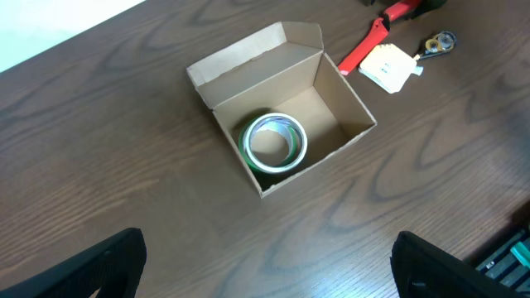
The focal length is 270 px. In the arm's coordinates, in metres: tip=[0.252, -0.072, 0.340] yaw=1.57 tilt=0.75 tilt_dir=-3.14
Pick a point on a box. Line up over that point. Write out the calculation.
Box: pixel (273, 74)
Spot straight below the gripper: (266, 233)
Offset right in the image ≈ 0.011 m
Offset up in the image ≈ 0.229 m
Image right, in the arm's axes = (cos(yaw), sin(yaw)) = (cos(1.57), sin(1.57)) = (0.001, 1.000)
Image up, in the arm's axes = (-sin(yaw), cos(yaw)) = (-1.000, 0.001)
Move = offset right × image right + offset up × image up = 0.011 × (0.001, 1.000) + 0.229 × (-1.000, 0.001) = (-0.229, 0.011) m
New position = tip + move = (0.252, -0.072) + (-0.229, 0.011) = (0.023, -0.061) m
Length of the move = √((-0.229)² + 0.011²) = 0.229 m
Lined up to begin with (within 0.02 m)? 0.229 ≥ 0.02, so no
